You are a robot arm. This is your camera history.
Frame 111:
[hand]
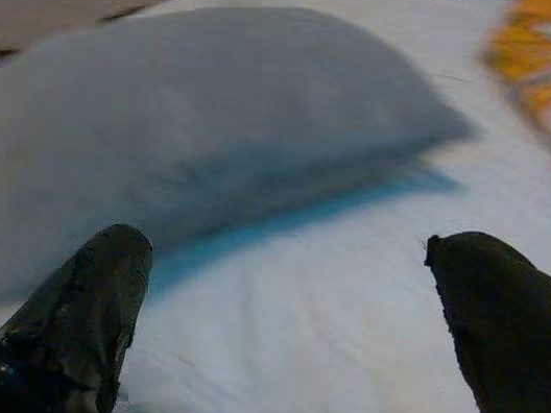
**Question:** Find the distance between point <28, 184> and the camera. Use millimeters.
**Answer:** 265

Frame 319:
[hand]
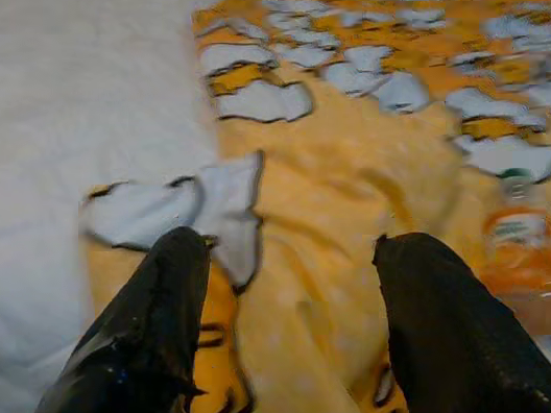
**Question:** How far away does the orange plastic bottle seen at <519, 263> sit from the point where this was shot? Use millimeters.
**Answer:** 310

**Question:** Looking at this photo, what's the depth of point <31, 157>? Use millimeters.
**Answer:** 441

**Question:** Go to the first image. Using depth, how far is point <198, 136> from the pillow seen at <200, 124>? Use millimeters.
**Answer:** 10

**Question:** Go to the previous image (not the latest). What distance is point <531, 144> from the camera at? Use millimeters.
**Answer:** 507

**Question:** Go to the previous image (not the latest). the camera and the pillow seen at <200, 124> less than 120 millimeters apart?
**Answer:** nope

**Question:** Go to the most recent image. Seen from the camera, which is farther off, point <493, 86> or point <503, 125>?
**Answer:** point <493, 86>

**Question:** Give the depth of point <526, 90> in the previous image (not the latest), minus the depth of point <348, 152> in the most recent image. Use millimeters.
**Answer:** 225

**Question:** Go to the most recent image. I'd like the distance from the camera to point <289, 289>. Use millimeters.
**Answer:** 272

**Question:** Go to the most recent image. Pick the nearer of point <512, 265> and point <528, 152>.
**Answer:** point <512, 265>

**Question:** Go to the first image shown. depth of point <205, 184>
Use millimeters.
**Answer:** 284

